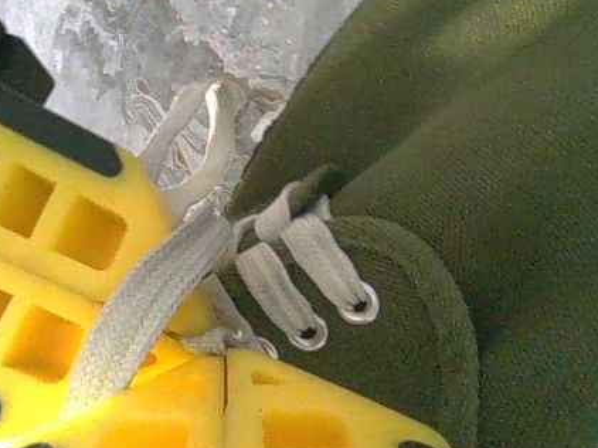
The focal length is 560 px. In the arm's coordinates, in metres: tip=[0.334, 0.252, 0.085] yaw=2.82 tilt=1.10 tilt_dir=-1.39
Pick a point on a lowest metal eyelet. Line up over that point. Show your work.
Lowest metal eyelet: at (312, 339)
Going straight down, the gripper lands at: (413, 394)
Offset right in the picture: about 0.008 m, after correcting for the viewing angle (in raw pixels, the point is left of the landing spot)
Offset up in the picture: about 0.007 m
Picture right, in the arm's axes = (cos(yaw), sin(yaw)) = (cos(2.82), sin(2.82)) = (-0.949, 0.316)
Picture up, in the arm's axes = (-sin(yaw), cos(yaw)) = (-0.316, -0.949)
Move = offset right * picture right + offset up * picture up = 0.008 * (-0.949, 0.316) + 0.007 * (-0.316, -0.949) = (-0.010, -0.004) m
New position = tip + move = (0.334, 0.252) + (-0.010, -0.004) = (0.324, 0.248) m
Length of the move = sqrt((-0.010)^2 + (-0.004)^2) = 0.011 m
Lined up before the move (within 0.02 m)? 0.011 < 0.02, so yes
